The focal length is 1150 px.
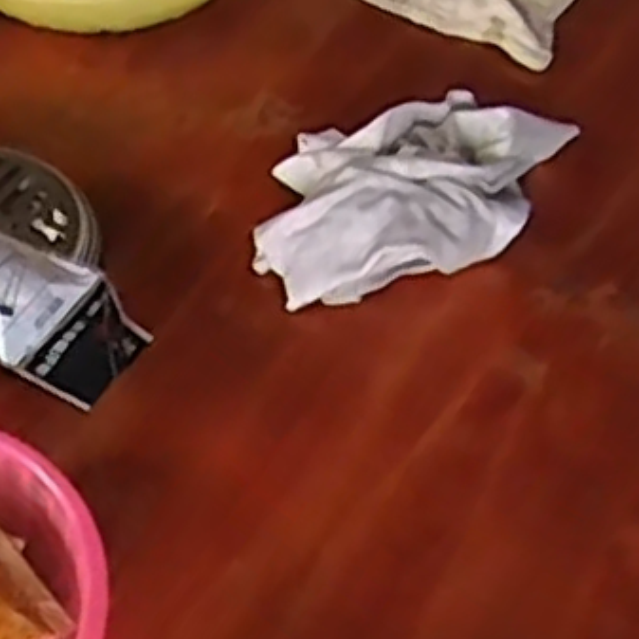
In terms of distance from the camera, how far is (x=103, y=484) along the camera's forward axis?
0.527m

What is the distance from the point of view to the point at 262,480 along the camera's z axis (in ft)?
1.736

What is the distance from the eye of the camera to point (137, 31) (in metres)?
0.741

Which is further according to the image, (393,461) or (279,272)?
(279,272)

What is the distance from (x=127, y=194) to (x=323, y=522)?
25.6 centimetres

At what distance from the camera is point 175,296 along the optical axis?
24.28 inches

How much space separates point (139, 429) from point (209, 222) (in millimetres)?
136

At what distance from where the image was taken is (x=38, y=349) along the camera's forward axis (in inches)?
19.98

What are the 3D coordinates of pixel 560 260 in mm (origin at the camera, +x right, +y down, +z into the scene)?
(129, -32, 623)

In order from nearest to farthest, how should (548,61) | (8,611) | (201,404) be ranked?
(8,611) → (201,404) → (548,61)

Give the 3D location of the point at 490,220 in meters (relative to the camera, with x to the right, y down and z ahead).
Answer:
(0.089, -0.052, 0.604)

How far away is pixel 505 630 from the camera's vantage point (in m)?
0.478

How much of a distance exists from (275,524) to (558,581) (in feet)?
0.399

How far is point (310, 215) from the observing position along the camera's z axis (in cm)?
59.3

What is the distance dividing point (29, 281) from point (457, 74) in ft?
1.206

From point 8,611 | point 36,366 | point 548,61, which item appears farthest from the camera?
point 548,61

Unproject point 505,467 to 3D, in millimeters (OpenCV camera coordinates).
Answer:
(84, 66, 528)

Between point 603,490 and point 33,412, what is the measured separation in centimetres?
26.5

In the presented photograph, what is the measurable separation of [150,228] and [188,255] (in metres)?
0.039

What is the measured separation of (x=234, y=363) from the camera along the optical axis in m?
0.582

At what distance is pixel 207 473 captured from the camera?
0.533m

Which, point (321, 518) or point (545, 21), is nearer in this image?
point (321, 518)

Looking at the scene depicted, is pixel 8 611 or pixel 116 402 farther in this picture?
pixel 116 402
